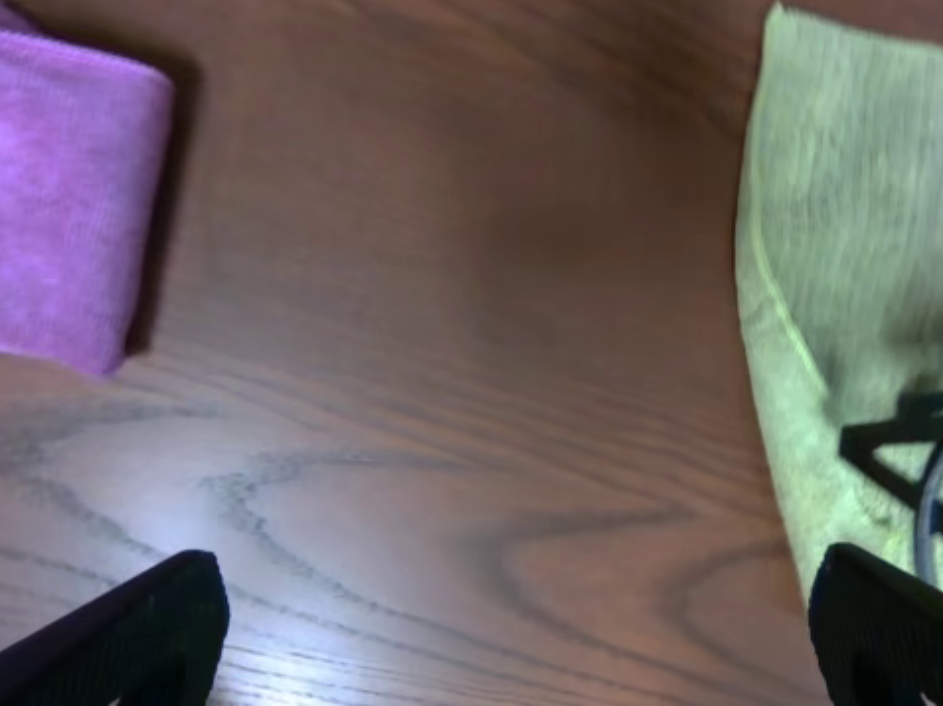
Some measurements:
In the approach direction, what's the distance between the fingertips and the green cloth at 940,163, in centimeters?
Approximately 26.6 cm.
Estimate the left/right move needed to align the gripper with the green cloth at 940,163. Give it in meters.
That's 0.222 m right.
